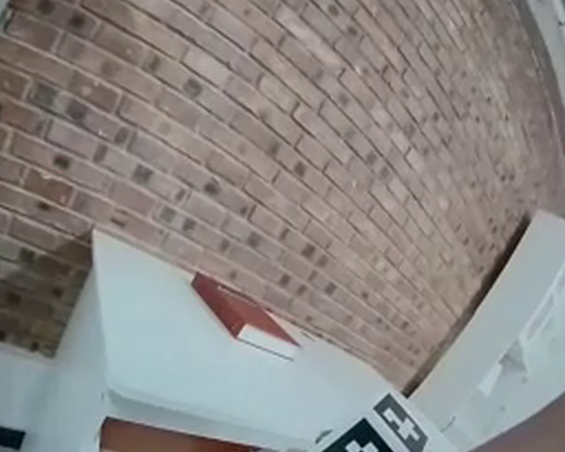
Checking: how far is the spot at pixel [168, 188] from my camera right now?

Somewhere near 83.1 cm.

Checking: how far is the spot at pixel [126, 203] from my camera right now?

Somewhere near 77.8 cm.

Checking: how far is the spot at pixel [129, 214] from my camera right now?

Somewhere near 78.6 cm.

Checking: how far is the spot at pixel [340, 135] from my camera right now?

Somewhere near 106.9 cm.

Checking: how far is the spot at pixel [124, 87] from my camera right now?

Somewhere near 72.5 cm.

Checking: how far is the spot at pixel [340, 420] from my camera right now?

Somewhere near 51.7 cm.

